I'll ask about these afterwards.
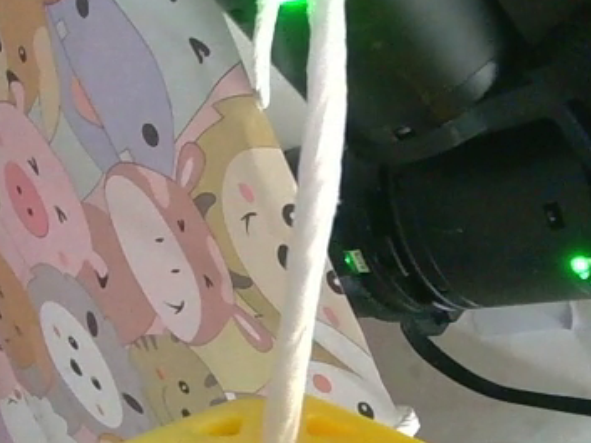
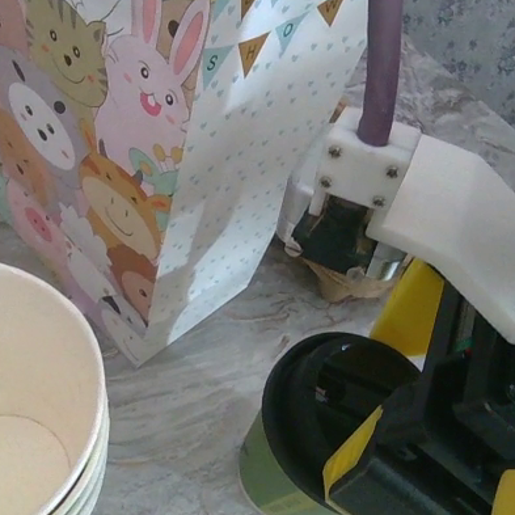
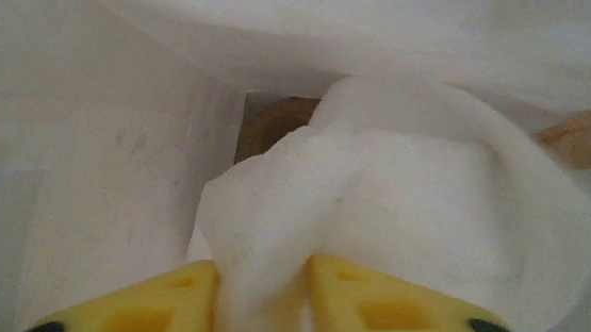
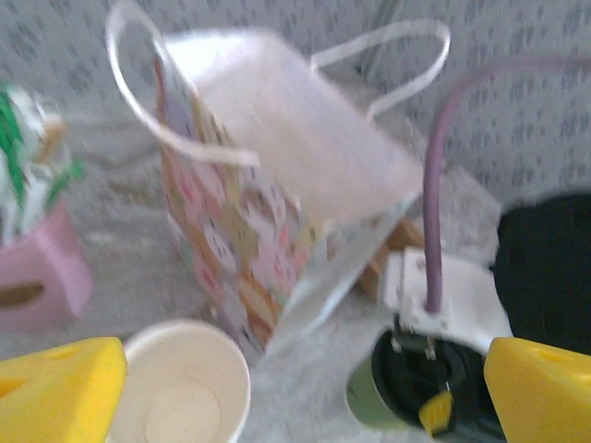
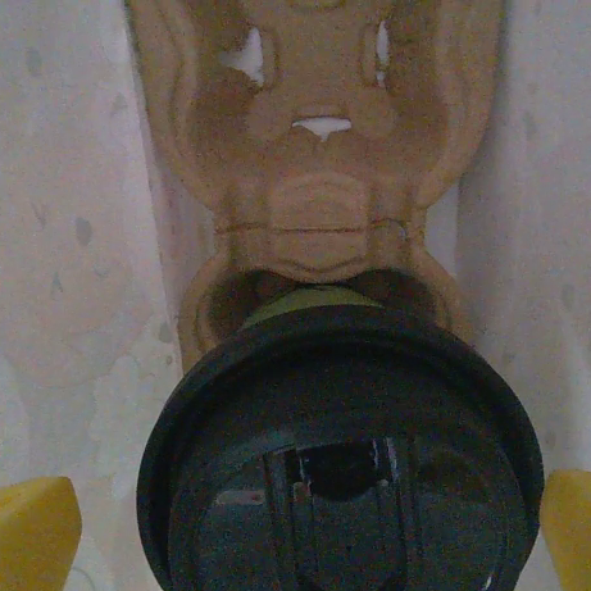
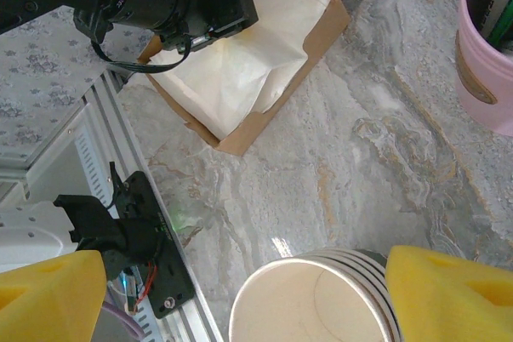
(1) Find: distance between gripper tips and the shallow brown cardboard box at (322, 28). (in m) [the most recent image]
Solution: Approx. 0.301 m.
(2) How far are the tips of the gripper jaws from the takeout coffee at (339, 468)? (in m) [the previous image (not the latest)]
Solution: Approx. 0.011 m.
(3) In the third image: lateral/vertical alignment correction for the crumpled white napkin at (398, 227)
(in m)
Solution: Right 0.028 m; up 0.014 m.
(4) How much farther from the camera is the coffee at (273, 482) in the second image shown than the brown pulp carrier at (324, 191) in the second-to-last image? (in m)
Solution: 0.093 m.
